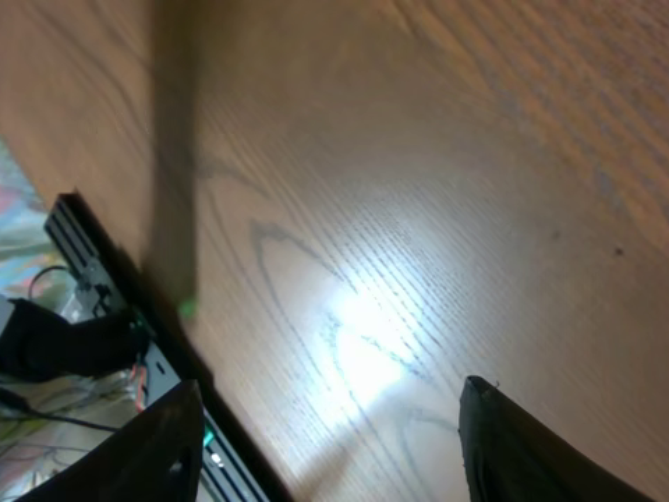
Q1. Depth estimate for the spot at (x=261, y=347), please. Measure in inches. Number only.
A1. 17.6

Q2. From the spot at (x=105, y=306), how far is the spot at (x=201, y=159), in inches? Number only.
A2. 8.2

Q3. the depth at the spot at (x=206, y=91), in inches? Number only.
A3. 17.6

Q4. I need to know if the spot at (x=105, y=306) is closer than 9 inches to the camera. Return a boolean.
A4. False

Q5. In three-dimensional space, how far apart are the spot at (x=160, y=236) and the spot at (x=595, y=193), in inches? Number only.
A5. 16.4

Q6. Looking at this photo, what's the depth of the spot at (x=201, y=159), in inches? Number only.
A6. 18.1

